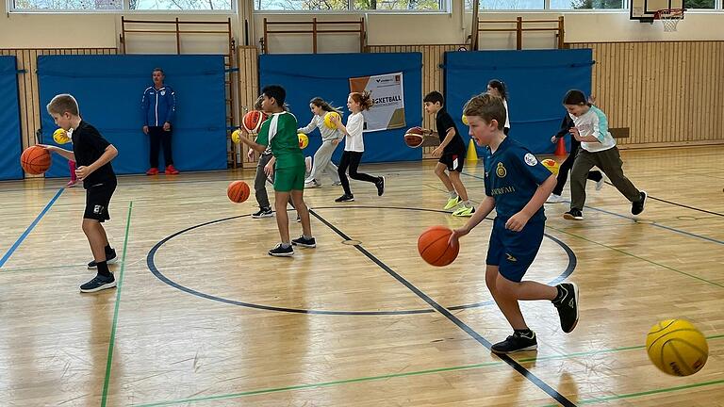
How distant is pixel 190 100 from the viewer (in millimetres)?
17078

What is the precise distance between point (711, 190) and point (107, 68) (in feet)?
40.9

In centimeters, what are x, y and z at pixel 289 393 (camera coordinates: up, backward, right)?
(-111, -432, -42)

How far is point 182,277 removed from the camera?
7.18 m

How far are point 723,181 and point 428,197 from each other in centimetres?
561

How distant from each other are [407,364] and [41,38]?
14.5 metres

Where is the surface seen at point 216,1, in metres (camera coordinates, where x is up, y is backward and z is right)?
(4.81, -17.58, -3.47)

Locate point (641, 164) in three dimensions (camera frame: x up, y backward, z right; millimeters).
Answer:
(877, -16547, 6265)

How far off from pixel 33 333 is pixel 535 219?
3760 mm

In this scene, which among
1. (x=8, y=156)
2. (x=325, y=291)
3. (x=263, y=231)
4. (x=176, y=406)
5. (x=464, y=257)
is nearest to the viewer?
(x=176, y=406)

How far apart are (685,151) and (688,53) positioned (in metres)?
3.02

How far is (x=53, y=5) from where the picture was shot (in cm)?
1658

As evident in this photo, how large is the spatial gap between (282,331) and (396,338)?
861mm

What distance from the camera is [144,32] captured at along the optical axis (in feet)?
55.4

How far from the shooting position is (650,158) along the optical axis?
17.7 m

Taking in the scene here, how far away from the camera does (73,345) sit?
5.23 m

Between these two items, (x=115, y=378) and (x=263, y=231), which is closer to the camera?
(x=115, y=378)

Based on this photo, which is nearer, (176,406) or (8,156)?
(176,406)

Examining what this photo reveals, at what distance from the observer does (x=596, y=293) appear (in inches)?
251

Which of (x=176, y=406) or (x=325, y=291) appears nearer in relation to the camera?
(x=176, y=406)

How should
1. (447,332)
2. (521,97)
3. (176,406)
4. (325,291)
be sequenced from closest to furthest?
(176,406), (447,332), (325,291), (521,97)

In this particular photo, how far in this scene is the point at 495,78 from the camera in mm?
18797

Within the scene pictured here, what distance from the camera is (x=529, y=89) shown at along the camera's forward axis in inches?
754
